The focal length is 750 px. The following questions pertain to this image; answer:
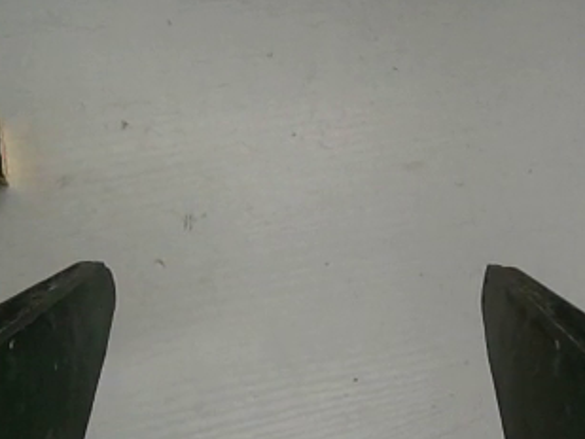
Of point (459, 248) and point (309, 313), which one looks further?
point (459, 248)

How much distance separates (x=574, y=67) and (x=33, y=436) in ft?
1.058

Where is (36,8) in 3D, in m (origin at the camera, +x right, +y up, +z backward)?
(-0.097, 0.081, -0.284)

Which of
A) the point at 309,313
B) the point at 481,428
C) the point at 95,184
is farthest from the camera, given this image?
the point at 481,428

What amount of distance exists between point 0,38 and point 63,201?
0.214 ft

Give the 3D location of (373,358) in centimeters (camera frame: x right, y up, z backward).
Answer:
(3.5, -5.9, -31.5)

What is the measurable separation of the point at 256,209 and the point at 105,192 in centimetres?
6.0

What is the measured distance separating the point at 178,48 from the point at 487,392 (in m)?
0.200

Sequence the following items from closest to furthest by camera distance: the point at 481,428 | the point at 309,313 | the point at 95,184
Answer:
the point at 95,184, the point at 309,313, the point at 481,428

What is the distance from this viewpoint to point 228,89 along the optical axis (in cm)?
30.5

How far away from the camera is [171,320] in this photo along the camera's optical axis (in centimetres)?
29.1

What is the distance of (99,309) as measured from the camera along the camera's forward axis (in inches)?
5.67

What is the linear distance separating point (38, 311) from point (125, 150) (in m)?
0.181

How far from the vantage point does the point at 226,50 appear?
306 mm

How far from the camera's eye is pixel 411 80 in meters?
0.331

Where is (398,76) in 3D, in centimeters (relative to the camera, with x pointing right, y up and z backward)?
(4.8, 6.4, -32.9)

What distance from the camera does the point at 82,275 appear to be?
13.6 cm

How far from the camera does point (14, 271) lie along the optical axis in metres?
0.275

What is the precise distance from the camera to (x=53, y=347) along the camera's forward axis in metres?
0.121

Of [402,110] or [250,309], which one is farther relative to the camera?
[402,110]

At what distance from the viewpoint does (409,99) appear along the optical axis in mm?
330

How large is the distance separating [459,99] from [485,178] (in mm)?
39
